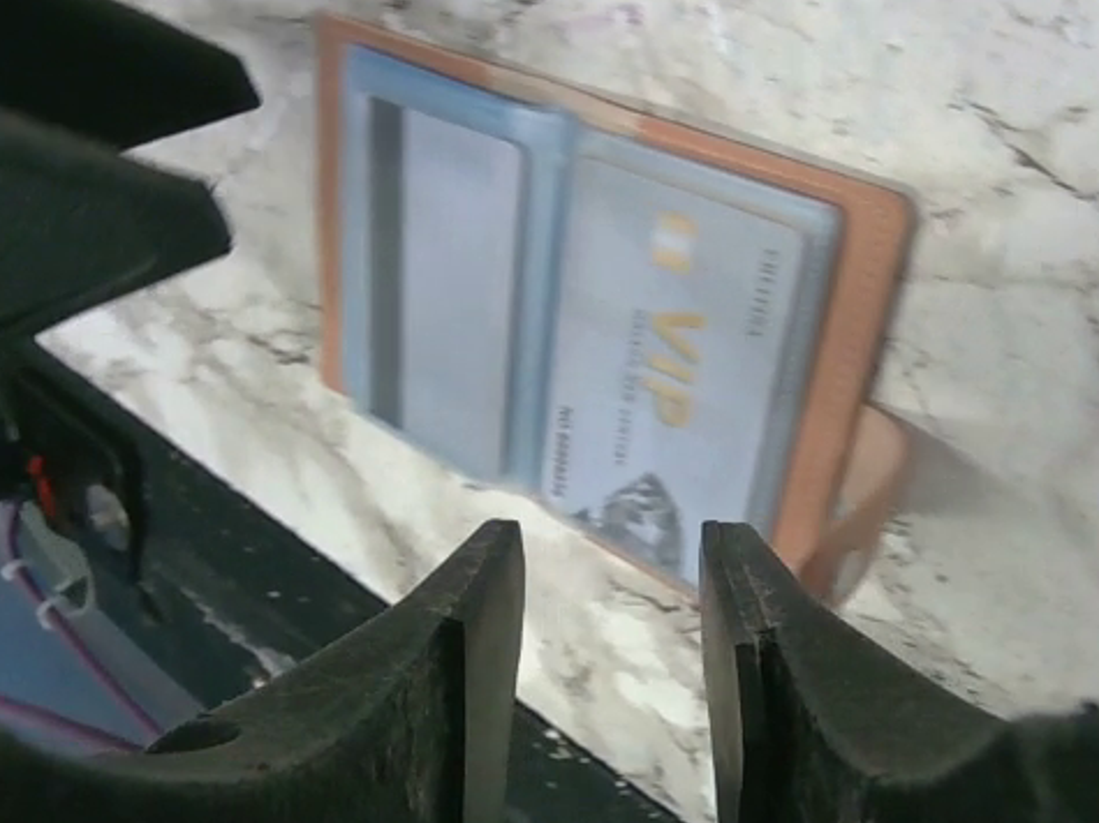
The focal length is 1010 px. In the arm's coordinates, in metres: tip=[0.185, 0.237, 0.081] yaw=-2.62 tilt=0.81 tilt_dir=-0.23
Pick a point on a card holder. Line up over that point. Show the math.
Card holder: at (607, 280)
Spot straight below the gripper: (824, 416)
Offset right in the image ≈ -0.047 m
Offset up in the image ≈ 0.022 m
Image right, in the arm's axes = (cos(yaw), sin(yaw)) = (cos(-2.62), sin(-2.62)) = (-0.867, -0.498)
Image up, in the arm's axes = (-sin(yaw), cos(yaw)) = (0.498, -0.867)
Move = offset right × image right + offset up × image up = -0.047 × (-0.867, -0.498) + 0.022 × (0.498, -0.867) = (0.052, 0.004) m
New position = tip + move = (0.185, 0.237) + (0.052, 0.004) = (0.237, 0.241) m
Length of the move = √(0.052² + 0.004²) = 0.052 m
Lined up before moving (within 0.02 m)? 0.052 ≥ 0.02, so no
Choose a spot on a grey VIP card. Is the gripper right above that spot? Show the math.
Grey VIP card: at (683, 264)
Spot straight below the gripper: (824, 416)
Offset right in the image ≈ -0.029 m
Offset up in the image ≈ 0.028 m
Image right, in the arm's axes = (cos(yaw), sin(yaw)) = (cos(-2.62), sin(-2.62)) = (-0.867, -0.498)
Image up, in the arm's axes = (-sin(yaw), cos(yaw)) = (0.498, -0.867)
Move = offset right × image right + offset up × image up = -0.029 × (-0.867, -0.498) + 0.028 × (0.498, -0.867) = (0.039, -0.010) m
New position = tip + move = (0.185, 0.237) + (0.039, -0.010) = (0.224, 0.227) m
Length of the move = √(0.039² + (-0.010)²) = 0.040 m
Lined up (within 0.02 m)? 0.040 ≥ 0.02, so no
